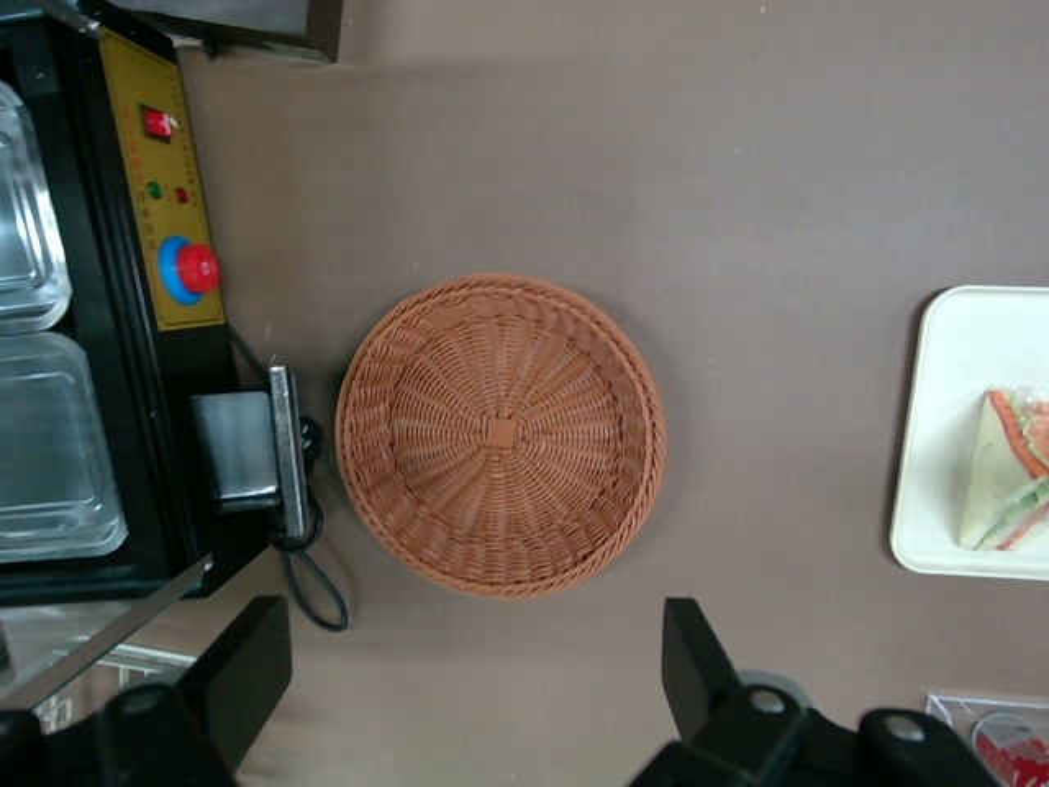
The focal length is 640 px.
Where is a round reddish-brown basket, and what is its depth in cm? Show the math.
Location: (500, 433)
Edge pixels: (383, 319), (616, 552)
Apparent span = sqrt((616 - 383)^2 + (552 - 319)^2) = 330 px
True span ≈ 28.8 cm
Distance from the camera = focal length * true span / apparent span = 640 * 28.8 / 330 = 55.9 cm
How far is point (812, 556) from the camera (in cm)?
60.8
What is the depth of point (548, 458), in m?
0.599
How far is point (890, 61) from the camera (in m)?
0.521
